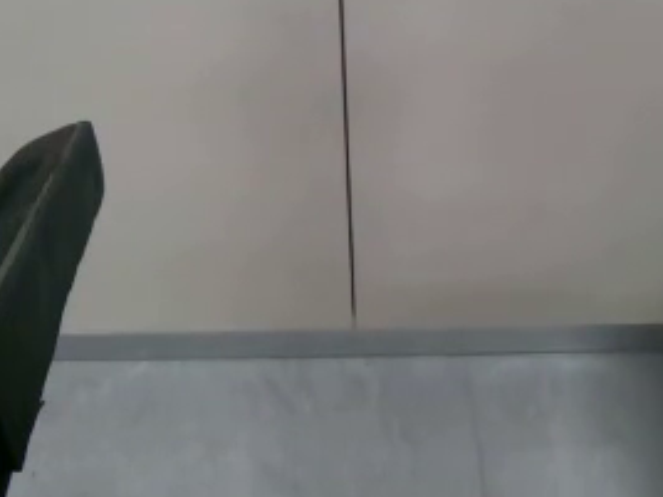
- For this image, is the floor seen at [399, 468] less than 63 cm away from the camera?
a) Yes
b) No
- b
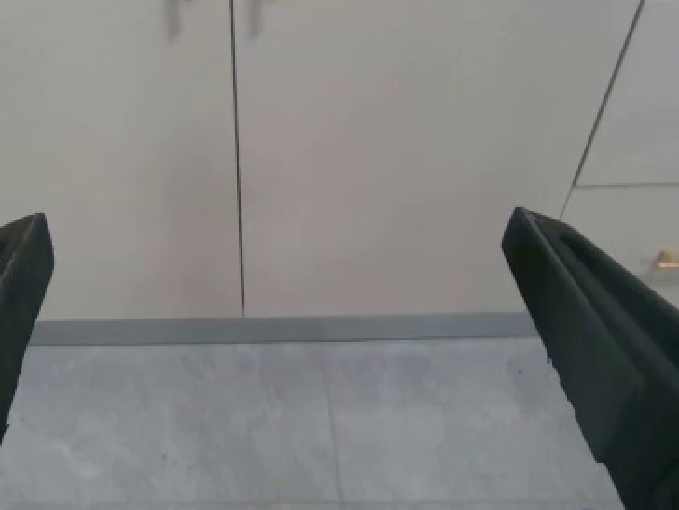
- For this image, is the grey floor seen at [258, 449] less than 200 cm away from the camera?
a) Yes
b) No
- a
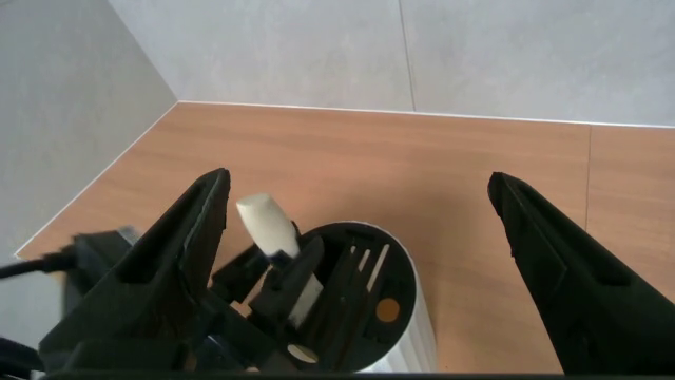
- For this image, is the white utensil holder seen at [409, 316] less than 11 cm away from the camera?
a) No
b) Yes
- a
